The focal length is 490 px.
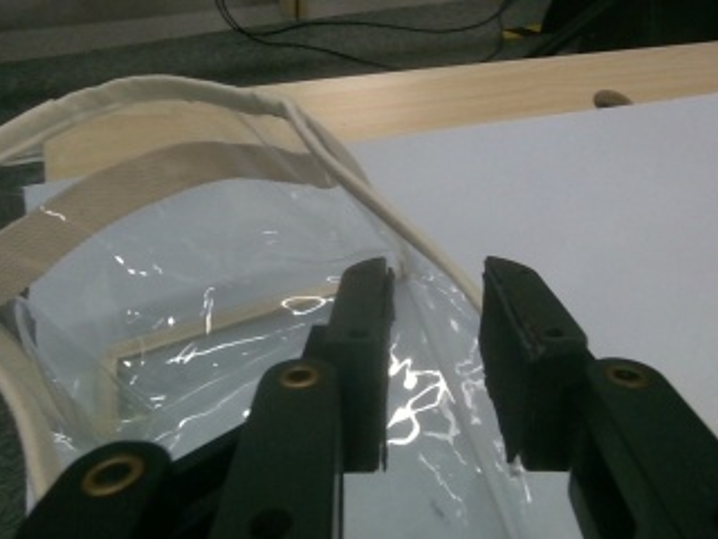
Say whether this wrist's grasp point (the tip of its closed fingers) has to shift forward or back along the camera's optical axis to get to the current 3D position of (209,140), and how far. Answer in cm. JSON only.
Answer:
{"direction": "forward", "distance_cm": 12.0}

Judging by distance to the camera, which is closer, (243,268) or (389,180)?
(243,268)

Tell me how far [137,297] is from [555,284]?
0.303 meters

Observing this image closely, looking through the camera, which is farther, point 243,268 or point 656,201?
point 656,201

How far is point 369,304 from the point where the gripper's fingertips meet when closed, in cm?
2.8

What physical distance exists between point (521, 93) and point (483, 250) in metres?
0.226

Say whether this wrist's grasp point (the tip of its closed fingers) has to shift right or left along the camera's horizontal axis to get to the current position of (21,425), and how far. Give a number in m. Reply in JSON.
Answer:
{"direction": "left", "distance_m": 0.091}

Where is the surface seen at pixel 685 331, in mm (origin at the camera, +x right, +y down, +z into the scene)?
(255, 48, 363)

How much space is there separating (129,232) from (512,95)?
0.391m

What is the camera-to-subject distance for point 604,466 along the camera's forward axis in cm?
6.3

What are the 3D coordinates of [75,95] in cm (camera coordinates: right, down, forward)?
(-11.5, -7.0, 20.3)

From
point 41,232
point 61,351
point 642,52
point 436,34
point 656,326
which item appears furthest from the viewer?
point 436,34

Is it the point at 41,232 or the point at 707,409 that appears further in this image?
the point at 707,409

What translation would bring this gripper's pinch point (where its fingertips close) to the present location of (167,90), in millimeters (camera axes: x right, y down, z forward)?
(-95, -81, 92)

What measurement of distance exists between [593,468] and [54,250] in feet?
0.784

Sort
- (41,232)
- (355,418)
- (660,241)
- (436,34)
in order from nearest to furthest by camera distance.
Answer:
(355,418), (41,232), (660,241), (436,34)

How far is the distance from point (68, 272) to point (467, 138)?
33.2 centimetres

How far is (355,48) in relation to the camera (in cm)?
151.8

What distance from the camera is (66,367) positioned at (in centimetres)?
30.5

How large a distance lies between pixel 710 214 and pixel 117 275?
19.51 inches

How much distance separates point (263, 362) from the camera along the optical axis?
0.318 m

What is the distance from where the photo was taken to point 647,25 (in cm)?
136.6

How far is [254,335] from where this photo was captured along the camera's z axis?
0.326 metres

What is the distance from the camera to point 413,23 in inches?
63.54

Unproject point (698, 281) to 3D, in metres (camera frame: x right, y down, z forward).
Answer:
(0.284, 0.010, 0.387)

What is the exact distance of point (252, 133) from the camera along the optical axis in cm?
20.9

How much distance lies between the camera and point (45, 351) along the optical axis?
12.21 inches
